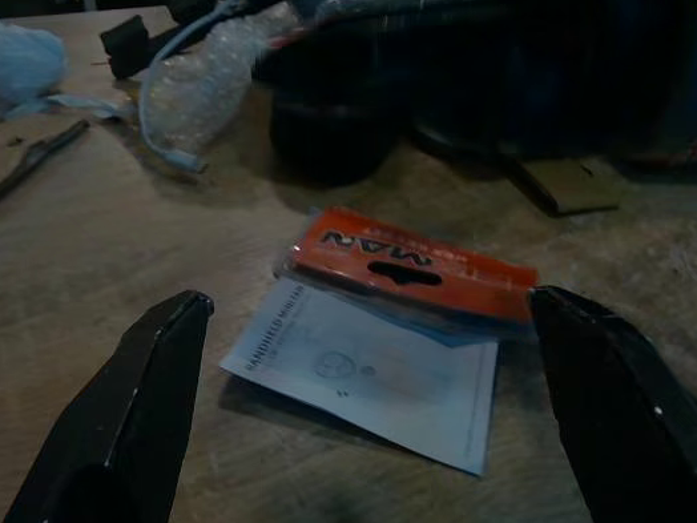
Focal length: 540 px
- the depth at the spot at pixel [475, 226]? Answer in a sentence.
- From the lens, the spot at pixel [475, 226] is about 10.3 in away.
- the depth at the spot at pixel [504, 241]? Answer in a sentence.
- From the lens, the spot at pixel [504, 241] is about 9.9 in away.
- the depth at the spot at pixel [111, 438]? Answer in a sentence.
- From the lens, the spot at pixel [111, 438] is about 2.6 in away.
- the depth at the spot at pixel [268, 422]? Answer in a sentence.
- From the lens, the spot at pixel [268, 422] is about 6.6 in away.
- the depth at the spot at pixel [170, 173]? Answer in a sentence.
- From the lens, the spot at pixel [170, 173] is about 11.3 in away.
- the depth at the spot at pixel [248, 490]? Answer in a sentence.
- From the lens, the spot at pixel [248, 490] is about 5.9 in away.
